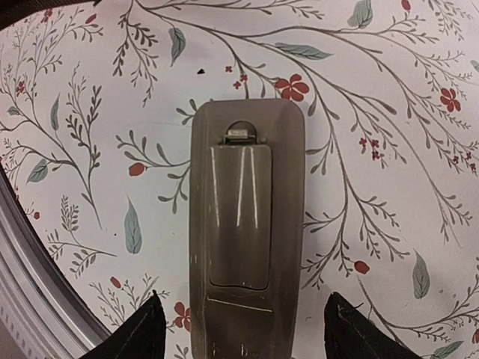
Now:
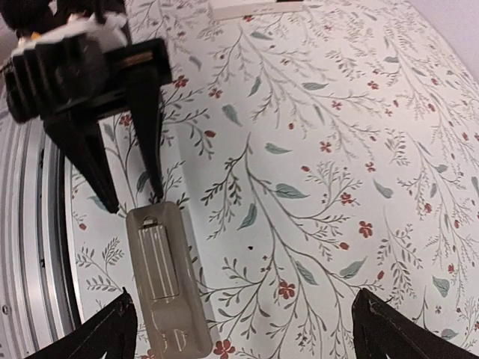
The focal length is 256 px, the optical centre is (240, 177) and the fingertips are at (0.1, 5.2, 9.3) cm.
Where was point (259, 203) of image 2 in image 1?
[179, 22]
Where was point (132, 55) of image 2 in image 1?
out of view
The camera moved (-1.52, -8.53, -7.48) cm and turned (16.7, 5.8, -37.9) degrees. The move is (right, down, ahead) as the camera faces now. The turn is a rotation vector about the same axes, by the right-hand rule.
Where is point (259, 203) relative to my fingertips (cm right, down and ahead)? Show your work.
Match in image 1: (179, 22)
Lens distortion: too large to triangulate
Depth ≈ 22.7 cm
Right of the camera = (x − centre x) × depth ÷ focal length = (259 − 240) × 22.7 ÷ 256 = 1.7 cm
Down from the camera = (y − centre y) × depth ÷ focal length = (203 − 177) × 22.7 ÷ 256 = 2.3 cm
From the fingertips = (right, down, depth) − fingertips = (1.7, 2.3, 22.7) − (0.1, 5.2, 9.3) = (1.6, -2.9, 13.4) cm
If I closed now, would that point be between the fingertips? no
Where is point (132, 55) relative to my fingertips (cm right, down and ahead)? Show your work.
Match in image 1: out of view, so can't triangulate
Depth ≈ 13.5 cm
Right of the camera ≈ -6.7 cm
Down from the camera ≈ -7.5 cm
From the fingertips = (right, down, depth) − fingertips = (-6.7, -7.5, 13.5) − (0.1, 5.2, 9.3) = (-6.8, -12.7, 4.2) cm
If I closed now, would that point be between the fingertips? no
